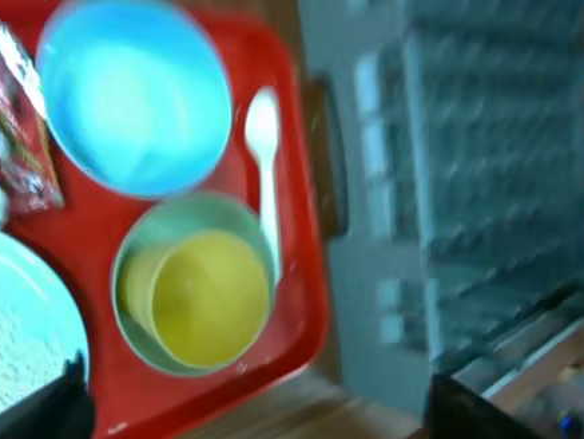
which direction should the robot hand go, and how much, to face the pale blue bowl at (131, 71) straight on
A) left 8.7 cm, down 4.7 cm
B) right 8.7 cm, up 4.7 cm
C) right 8.7 cm, down 4.7 cm
D) left 8.7 cm, up 4.7 cm
D)
I want to know how far the pale blue bowl is from the camera.
A) 46.4 cm
B) 29.7 cm
B)
